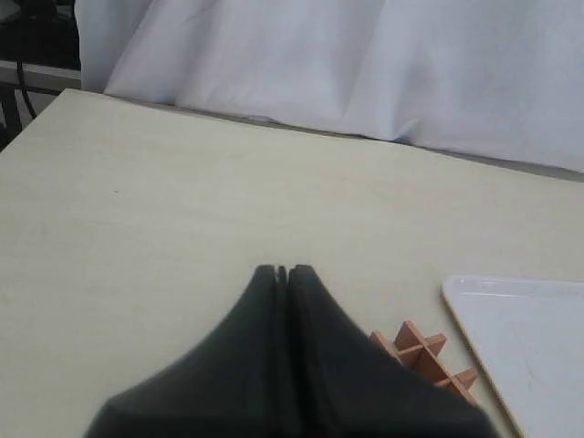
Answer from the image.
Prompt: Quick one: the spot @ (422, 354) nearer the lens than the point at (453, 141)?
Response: yep

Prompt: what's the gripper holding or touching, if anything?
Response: there's a reddish-brown piece with slots or compartments right by the dark gripper, but it's partly hidden so i can't tell if it's being held.

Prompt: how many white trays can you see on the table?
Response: just one

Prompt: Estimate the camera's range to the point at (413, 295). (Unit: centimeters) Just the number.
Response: 41.1

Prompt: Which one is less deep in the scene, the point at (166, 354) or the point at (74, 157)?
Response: point at (166, 354)

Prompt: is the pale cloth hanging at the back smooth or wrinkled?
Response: wrinkled, with soft folds

